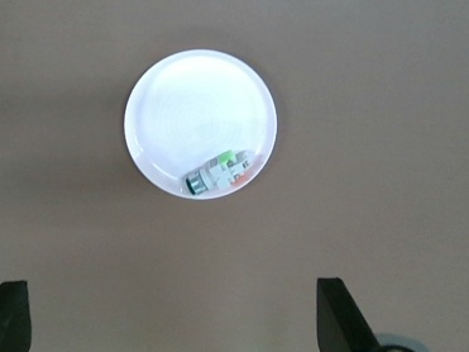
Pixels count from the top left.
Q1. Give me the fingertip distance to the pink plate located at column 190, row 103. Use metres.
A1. 0.445 metres

